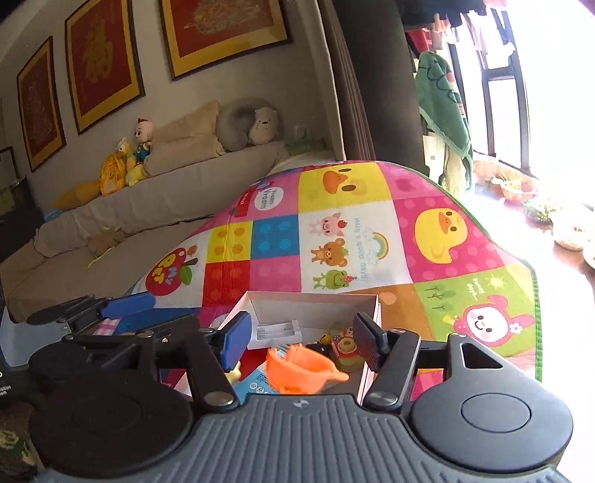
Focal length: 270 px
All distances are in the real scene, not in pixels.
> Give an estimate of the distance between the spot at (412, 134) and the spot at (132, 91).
159.5 cm
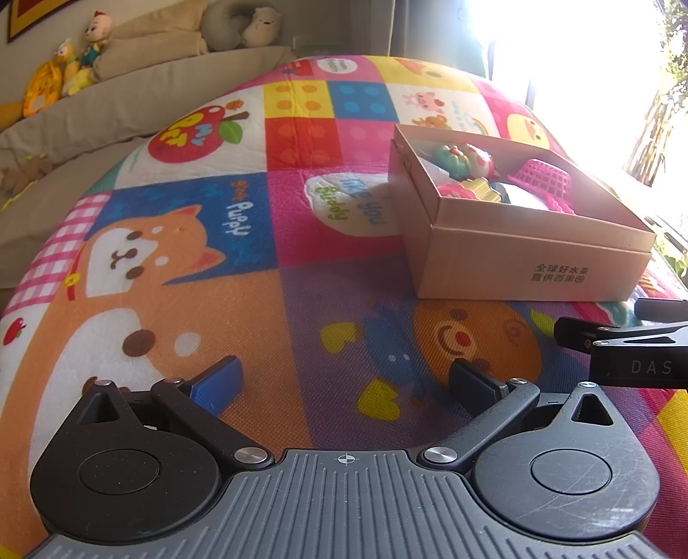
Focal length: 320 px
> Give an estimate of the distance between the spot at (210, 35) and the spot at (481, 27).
125.1 cm
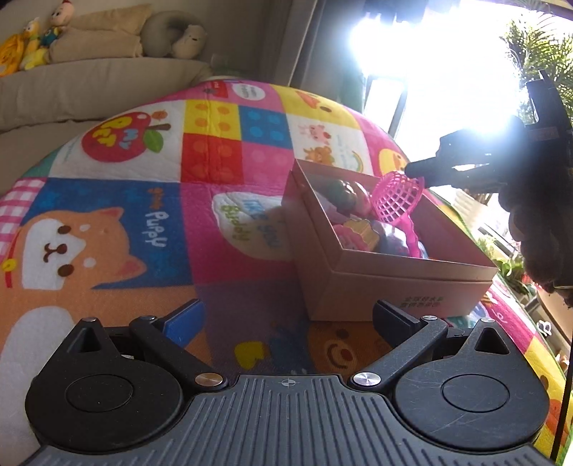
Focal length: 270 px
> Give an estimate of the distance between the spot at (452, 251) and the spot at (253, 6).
141.1 cm
